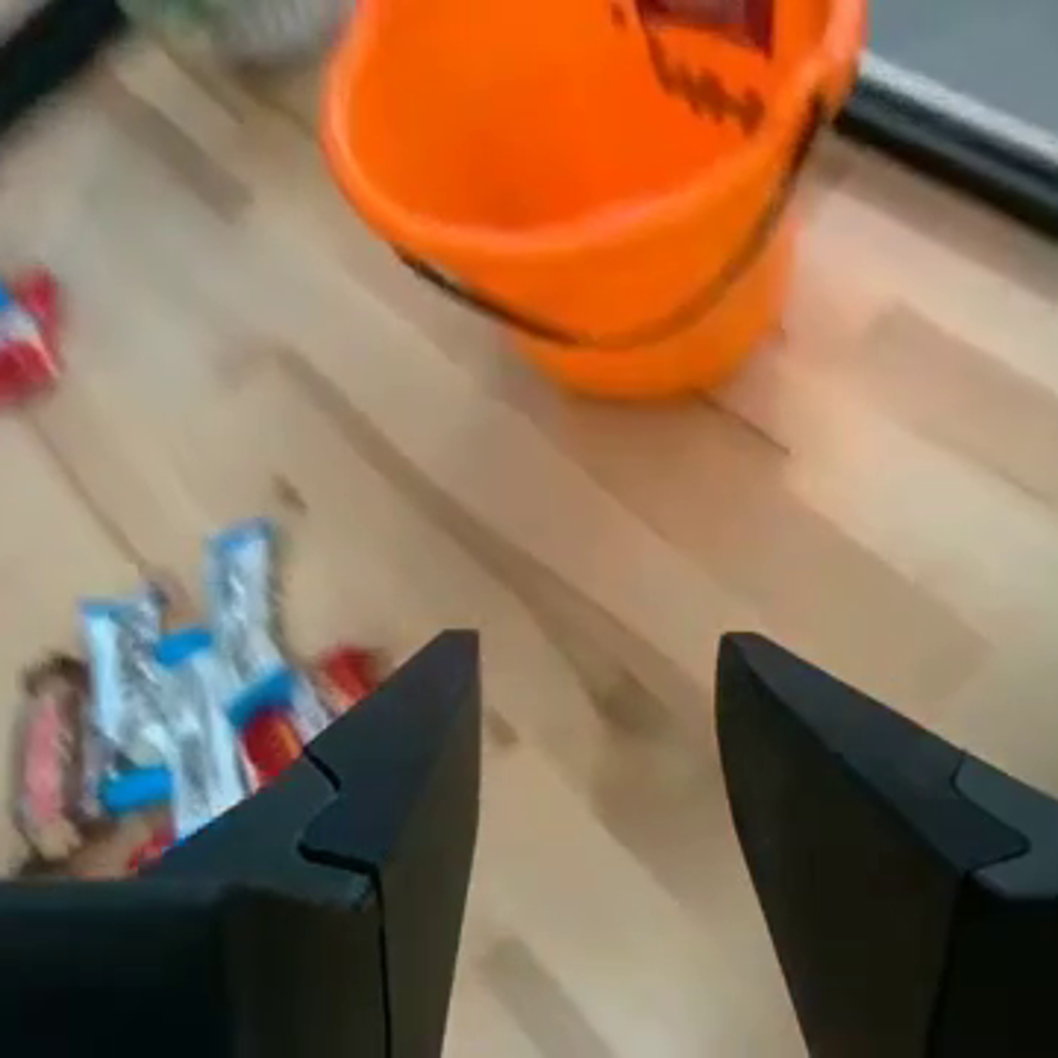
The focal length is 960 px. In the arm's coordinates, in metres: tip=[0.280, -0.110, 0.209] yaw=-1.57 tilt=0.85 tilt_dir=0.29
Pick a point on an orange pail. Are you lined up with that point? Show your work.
Orange pail: pixel (568, 136)
Going straight down, the gripper lands at: (786, 869)
Offset right in the picture ≈ -0.053 m
Offset up in the picture ≈ 0.283 m
Picture right, in the arm's axes = (cos(yaw), sin(yaw)) = (cos(-1.57), sin(-1.57)) = (0.001, -1.000)
Picture up, in the arm's axes = (-sin(yaw), cos(yaw)) = (1.000, 0.001)
Move = offset right · picture right + offset up · picture up = -0.053 · (0.001, -1.000) + 0.283 · (1.000, 0.001) = (0.283, 0.053) m
Target = tip + move = (0.280, -0.110) + (0.283, 0.053) = (0.563, -0.057) m
Distance to move = √(0.283² + 0.053²) = 0.288 m
Lined up (within 0.02 m)? 0.288 ≥ 0.02, so no
